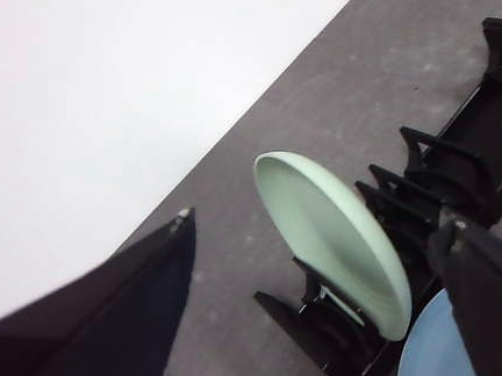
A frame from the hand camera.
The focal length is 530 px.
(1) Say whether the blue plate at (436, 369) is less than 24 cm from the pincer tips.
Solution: No
